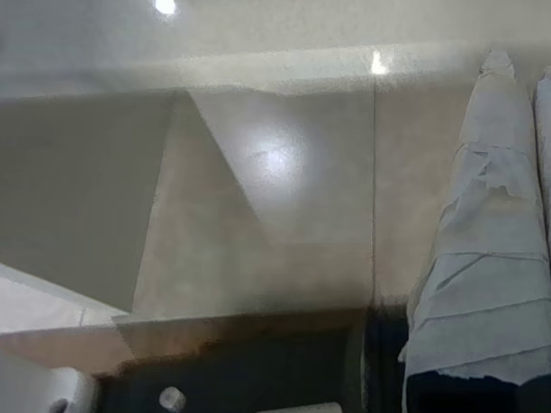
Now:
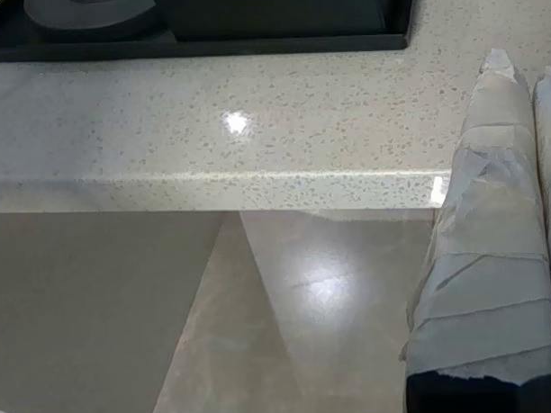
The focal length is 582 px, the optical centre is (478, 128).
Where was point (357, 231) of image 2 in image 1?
[305, 104]
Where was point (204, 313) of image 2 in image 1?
[171, 184]
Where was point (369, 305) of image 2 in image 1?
[324, 168]
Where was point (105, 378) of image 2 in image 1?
[93, 243]
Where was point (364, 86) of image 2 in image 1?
out of view
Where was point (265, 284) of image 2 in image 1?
[224, 156]
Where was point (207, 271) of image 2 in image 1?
[167, 147]
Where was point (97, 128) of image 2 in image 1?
[98, 24]
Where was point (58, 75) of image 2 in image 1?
out of view
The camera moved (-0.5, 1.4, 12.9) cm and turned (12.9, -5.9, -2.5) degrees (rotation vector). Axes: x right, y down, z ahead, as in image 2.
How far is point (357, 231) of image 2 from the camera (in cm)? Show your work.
Same point in image 1: (305, 104)
Lens distortion: small
Without the rotation = (305, 104) rotated by (-12.9, 5.9, 2.5) degrees = (365, 229)
Shift in x = 365 − 357 = 8 px, too small to triangulate
Depth by eye ≈ 139.6 cm
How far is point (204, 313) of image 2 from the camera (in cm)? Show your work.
Same point in image 1: (171, 184)
Lens distortion: small
Without the rotation = (171, 184) rotated by (-12.9, 5.9, 2.5) degrees = (227, 303)
Shift in x = 227 − 204 = 23 px
Pixels from centre = 227 − 478 = -251 px
Depth = (focal length × move right − pixels from centre × move ahead) / shift = (582 × (-0.5) − (-251) × 12.9) / 23 = (-291 − (-3237.9)) / 23 = 2946.9 / 23 = 128.1 cm
